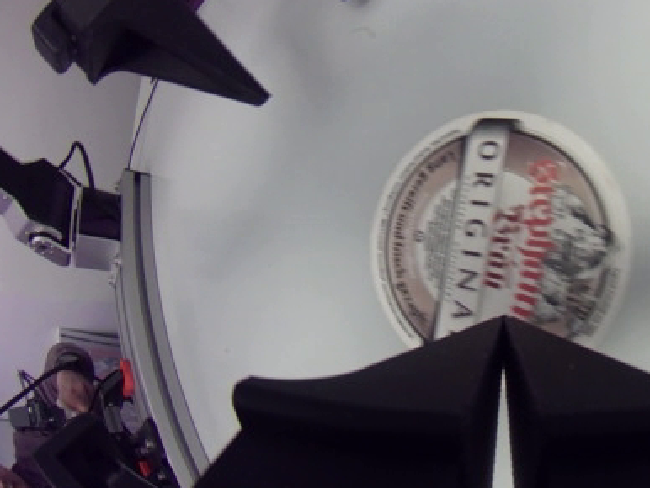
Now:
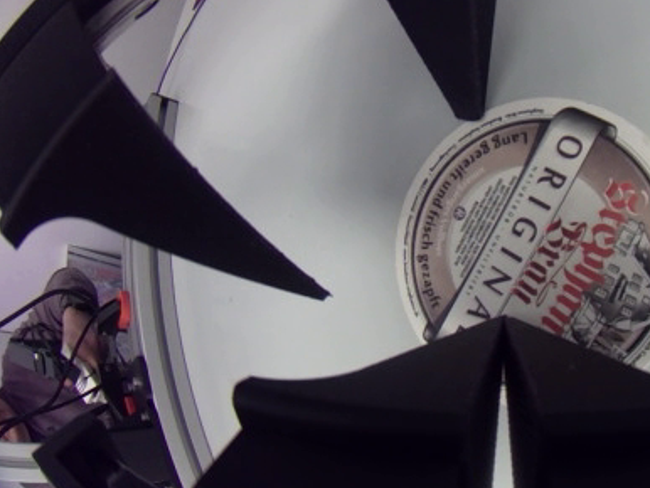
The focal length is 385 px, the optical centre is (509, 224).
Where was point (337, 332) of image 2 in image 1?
[324, 360]
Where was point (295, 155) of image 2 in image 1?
[266, 210]
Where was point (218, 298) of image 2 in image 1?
[214, 352]
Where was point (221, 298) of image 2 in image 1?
[217, 351]
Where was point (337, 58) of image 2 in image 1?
[291, 117]
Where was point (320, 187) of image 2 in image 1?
[292, 234]
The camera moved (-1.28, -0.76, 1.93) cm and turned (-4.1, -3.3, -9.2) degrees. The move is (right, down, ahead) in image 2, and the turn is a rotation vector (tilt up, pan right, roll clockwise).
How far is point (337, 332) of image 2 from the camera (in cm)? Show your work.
In image 1: (324, 360)
Lens distortion: too large to triangulate
Depth by eye ≈ 14.7 cm
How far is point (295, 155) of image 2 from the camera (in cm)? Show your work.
In image 1: (266, 210)
Lens distortion: too large to triangulate
Depth by eye ≈ 17.4 cm
